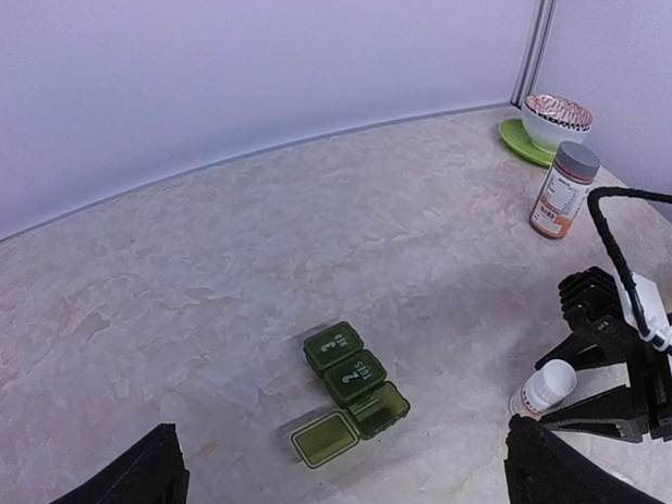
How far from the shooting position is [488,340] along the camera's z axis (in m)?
0.315

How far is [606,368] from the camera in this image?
290 millimetres

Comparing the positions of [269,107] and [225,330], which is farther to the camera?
[269,107]

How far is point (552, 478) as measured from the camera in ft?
0.218

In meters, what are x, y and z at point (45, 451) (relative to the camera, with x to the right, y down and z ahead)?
(-0.235, 0.159, 0.218)

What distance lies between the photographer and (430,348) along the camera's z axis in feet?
1.013

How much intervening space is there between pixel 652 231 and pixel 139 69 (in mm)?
732

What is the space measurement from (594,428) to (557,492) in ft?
0.648

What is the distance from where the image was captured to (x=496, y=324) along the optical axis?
326 millimetres

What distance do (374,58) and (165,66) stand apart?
0.301 m

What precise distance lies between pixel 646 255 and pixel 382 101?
0.463 metres

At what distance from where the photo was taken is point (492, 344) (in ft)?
1.023

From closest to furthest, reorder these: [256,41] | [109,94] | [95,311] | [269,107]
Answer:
[95,311] → [109,94] → [256,41] → [269,107]

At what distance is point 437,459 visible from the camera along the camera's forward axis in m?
0.242

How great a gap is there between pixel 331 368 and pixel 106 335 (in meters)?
0.208

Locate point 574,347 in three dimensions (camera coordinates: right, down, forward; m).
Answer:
(0.179, 0.072, 0.245)

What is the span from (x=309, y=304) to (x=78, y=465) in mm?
242

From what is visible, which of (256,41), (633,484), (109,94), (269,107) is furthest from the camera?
(269,107)

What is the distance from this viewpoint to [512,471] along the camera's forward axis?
86mm

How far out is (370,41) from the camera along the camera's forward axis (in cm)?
50.8

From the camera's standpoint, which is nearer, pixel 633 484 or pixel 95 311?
pixel 633 484

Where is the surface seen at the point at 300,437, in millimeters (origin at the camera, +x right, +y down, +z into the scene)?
(-24, 123, 236)

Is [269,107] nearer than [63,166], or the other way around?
[63,166]
